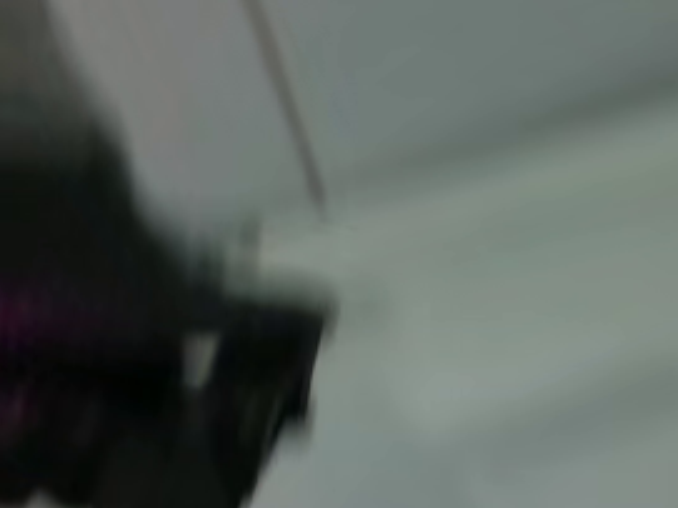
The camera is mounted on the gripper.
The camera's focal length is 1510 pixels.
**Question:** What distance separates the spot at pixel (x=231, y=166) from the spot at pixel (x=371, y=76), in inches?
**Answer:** 3.2 inches

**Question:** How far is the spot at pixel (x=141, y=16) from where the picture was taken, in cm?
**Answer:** 69.8 centimeters

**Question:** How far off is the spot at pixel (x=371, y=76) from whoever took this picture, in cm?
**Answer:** 73.1 centimeters

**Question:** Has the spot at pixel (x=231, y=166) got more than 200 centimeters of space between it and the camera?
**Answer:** Nope

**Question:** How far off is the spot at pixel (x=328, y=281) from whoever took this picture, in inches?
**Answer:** 26.5 inches

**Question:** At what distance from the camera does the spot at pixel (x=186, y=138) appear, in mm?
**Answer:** 732 millimeters

